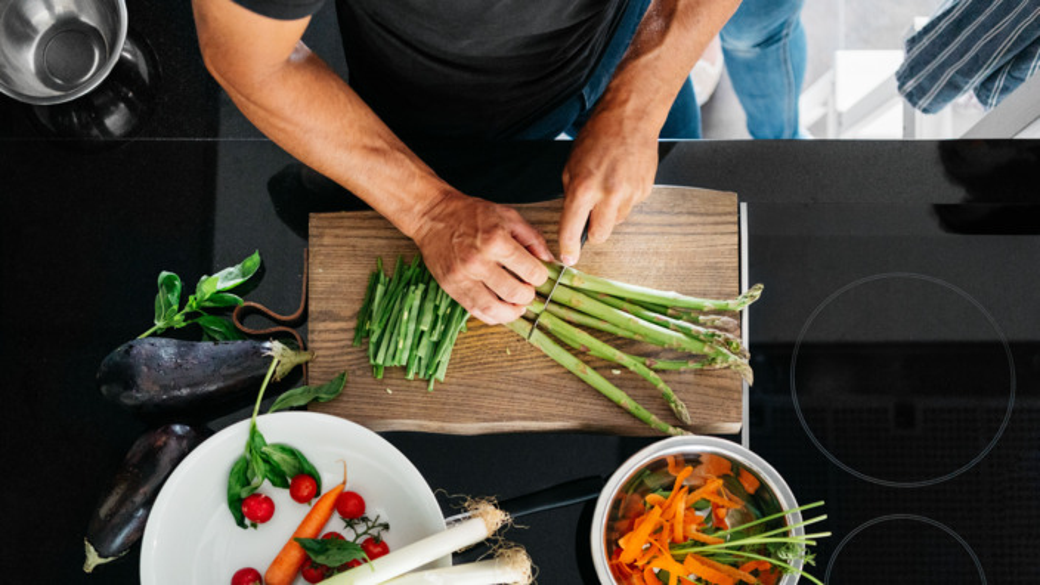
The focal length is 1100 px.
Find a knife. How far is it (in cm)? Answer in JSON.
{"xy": [556, 284], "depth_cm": 100.7}
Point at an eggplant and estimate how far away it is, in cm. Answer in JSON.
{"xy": [189, 373], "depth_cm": 97.9}
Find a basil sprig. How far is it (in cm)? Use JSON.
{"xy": [274, 454], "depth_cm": 96.0}
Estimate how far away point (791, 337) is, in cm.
104.5
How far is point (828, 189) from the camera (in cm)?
105.5
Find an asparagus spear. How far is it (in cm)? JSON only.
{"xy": [590, 375], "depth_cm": 100.4}
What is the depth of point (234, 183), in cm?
105.4
